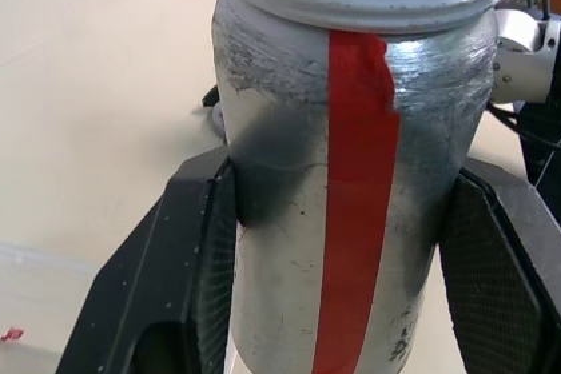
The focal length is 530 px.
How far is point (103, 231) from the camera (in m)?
0.242
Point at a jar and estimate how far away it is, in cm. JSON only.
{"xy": [357, 31], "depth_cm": 6.4}
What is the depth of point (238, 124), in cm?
7.8
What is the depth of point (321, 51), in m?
0.066
